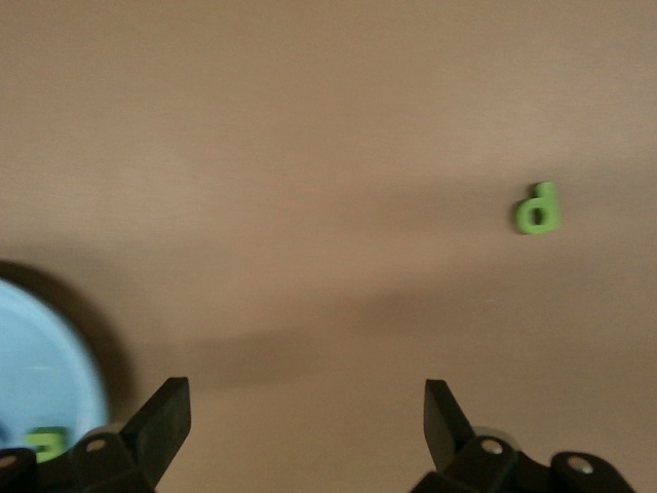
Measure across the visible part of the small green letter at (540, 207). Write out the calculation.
Actual size ≈ 2.7 cm
Opposite edges: (516, 212), (557, 205)
Apparent size = √((557 - 516)² + (212 - 205)²) = 42 px
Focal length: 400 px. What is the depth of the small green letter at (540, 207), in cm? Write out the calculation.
Distance from the camera = focal length · actual size / apparent size = 400 · 2.7 / 42 = 25.7 cm
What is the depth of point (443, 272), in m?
0.271
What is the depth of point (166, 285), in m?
0.271
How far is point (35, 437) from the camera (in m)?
0.277
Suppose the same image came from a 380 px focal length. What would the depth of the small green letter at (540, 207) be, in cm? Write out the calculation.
Distance from the camera = focal length · actual size / apparent size = 380 · 2.7 / 42 = 24.4 cm
